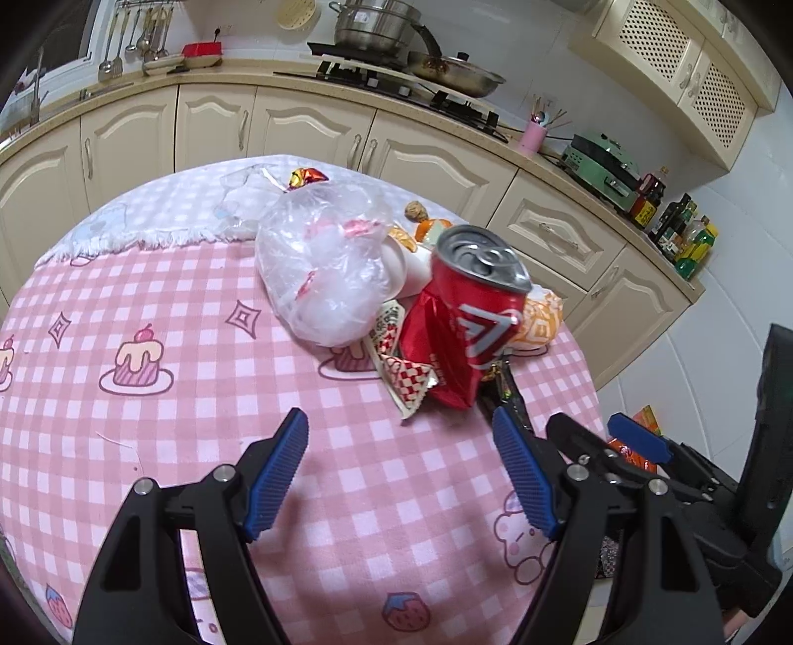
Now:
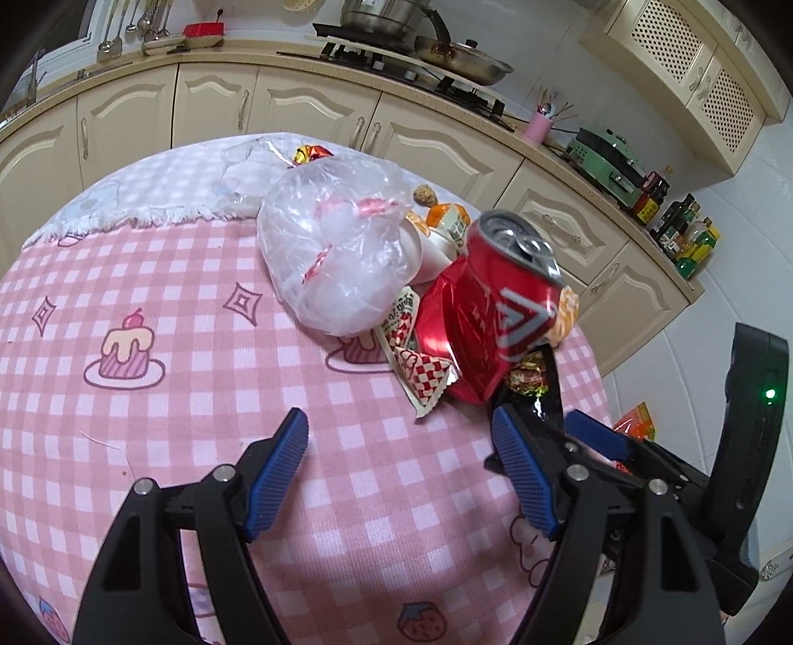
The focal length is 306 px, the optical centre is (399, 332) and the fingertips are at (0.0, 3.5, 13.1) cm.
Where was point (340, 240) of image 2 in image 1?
[327, 260]
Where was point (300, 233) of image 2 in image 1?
[292, 254]
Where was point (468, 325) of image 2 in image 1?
[447, 335]
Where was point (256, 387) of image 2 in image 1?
[255, 393]
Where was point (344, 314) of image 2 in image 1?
[332, 326]
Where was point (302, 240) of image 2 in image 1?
[294, 260]
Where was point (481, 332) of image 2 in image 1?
[457, 342]
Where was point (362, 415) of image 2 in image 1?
[350, 417]
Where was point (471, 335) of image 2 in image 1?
[451, 345]
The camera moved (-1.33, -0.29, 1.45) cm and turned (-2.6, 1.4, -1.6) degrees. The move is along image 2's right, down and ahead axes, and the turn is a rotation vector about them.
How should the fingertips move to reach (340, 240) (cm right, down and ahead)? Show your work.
In image 1: (327, 260)
Lens distortion: small
With the camera's turn undone = (327, 260) rotated by (2.6, -1.4, 1.6) degrees = (320, 243)
Disparity in x = 320 - 340 = -20 px
Pixels from centre = 320 - 399 = -79 px
Depth = (focal length * move right - pixels from centre * move ahead) / disparity = (306 * (-1.33) - (-79) * 1.45) / (-20) = (-406.98 - (-114.55)) / (-20) = -292.43 / (-20) = 14.6 cm
Right of the camera: about -2.9 cm
Down from the camera: about -4.6 cm
Offset = (right, down, depth) - fingertips = (-2.9, -4.6, 14.6) - (0.0, 3.5, 13.1) = (-2.9, -8.1, 1.5) cm
Between the fingers? no
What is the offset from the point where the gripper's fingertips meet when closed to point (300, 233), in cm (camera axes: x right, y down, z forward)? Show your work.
In image 1: (292, 254)
Lens distortion: small
With the camera's turn undone = (292, 254) rotated by (2.6, -1.4, 1.6) degrees = (285, 235)
Disparity in x = 285 - 300 = -15 px
Pixels from centre = 285 - 399 = -114 px
Depth = (focal length * move right - pixels from centre * move ahead) / disparity = (306 * (-1.33) - (-114) * 1.45) / (-15) = (-406.98 - (-165.3)) / (-15) = -241.68 / (-15) = 16.1 cm
Right of the camera: about -5.6 cm
Down from the camera: about -5.6 cm
Offset = (right, down, depth) - fingertips = (-5.6, -5.6, 16.1) - (0.0, 3.5, 13.1) = (-5.6, -9.1, 3.0) cm
Between the fingers? no
